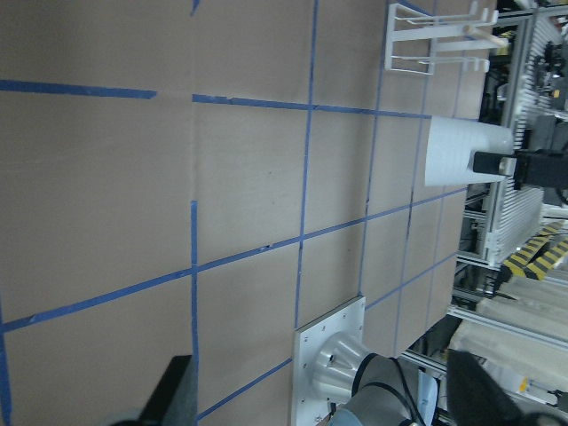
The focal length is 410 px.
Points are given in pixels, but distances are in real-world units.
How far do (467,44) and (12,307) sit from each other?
3.329 ft

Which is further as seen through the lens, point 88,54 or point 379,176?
point 379,176

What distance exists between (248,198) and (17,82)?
1.125 feet

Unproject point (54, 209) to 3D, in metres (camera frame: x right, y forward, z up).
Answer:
(-0.245, 0.435, 0.006)

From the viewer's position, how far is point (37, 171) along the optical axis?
1.367 ft

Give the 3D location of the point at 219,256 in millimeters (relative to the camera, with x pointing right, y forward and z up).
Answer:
(-102, 625, -63)

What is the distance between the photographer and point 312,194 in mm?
780

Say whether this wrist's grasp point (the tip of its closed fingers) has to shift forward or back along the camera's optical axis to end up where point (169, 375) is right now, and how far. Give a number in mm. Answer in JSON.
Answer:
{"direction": "back", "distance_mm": 31}

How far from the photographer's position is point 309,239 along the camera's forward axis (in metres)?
0.797

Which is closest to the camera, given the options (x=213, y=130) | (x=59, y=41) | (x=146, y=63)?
(x=59, y=41)

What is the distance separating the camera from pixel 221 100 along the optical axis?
0.578 m

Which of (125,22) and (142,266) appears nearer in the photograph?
(125,22)

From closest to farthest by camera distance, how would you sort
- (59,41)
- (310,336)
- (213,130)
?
(59,41) → (213,130) → (310,336)

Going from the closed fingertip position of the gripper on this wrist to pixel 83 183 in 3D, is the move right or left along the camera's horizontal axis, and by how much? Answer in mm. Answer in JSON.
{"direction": "left", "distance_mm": 236}

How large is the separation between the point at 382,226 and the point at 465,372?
2.993ft

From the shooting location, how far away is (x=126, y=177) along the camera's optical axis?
1.609 feet

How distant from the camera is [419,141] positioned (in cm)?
109.8

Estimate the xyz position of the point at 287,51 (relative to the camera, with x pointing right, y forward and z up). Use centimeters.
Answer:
(0.2, 66.1, 26.3)

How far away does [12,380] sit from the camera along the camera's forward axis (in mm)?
431

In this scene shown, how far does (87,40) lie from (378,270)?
2.716 ft

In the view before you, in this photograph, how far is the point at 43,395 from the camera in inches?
18.04

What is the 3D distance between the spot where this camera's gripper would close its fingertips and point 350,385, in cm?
72.6

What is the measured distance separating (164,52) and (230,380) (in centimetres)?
51.6

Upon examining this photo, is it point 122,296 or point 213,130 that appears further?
point 213,130

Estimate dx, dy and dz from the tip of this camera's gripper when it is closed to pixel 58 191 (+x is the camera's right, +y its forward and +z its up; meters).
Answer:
(-0.254, 0.274, 0.082)

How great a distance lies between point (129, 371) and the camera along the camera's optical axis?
53.8 cm

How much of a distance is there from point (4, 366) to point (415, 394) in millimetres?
624
